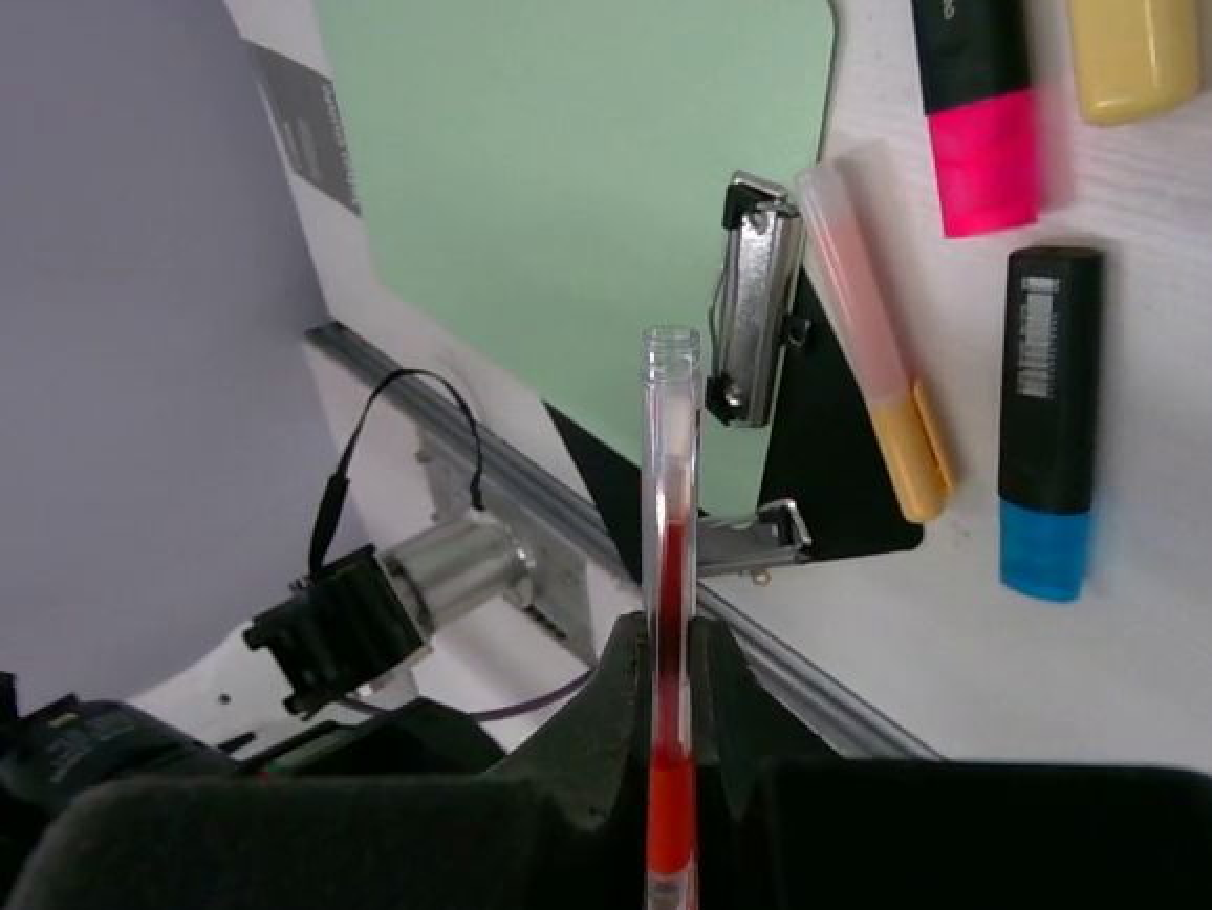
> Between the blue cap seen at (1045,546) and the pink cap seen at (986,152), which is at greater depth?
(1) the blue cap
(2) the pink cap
1
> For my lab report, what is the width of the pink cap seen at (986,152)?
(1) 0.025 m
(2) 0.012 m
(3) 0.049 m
1
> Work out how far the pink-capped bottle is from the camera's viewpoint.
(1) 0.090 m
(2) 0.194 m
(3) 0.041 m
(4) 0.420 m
2
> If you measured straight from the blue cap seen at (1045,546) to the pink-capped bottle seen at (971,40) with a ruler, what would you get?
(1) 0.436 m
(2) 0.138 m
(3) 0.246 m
2
